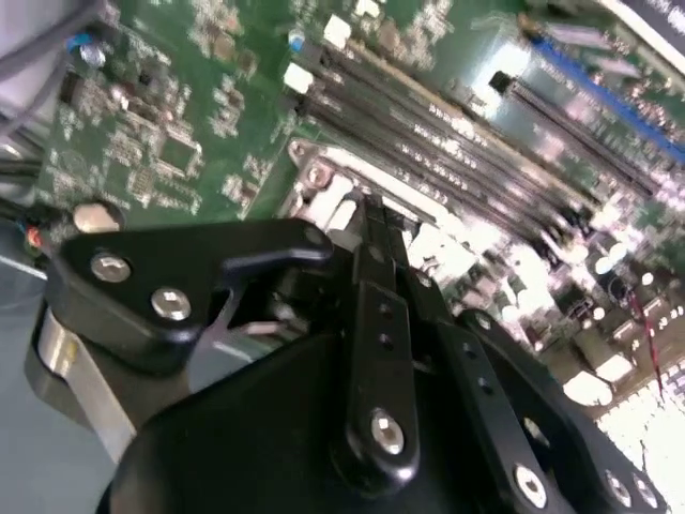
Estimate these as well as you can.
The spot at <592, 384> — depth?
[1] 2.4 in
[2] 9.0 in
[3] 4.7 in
2
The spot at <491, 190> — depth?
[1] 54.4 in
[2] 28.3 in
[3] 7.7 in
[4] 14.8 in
3
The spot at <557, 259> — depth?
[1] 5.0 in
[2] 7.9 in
2
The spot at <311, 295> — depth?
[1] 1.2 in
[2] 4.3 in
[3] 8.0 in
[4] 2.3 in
2
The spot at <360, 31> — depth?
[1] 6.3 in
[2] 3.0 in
1
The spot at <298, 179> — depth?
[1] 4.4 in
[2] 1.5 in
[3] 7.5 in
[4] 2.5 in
3
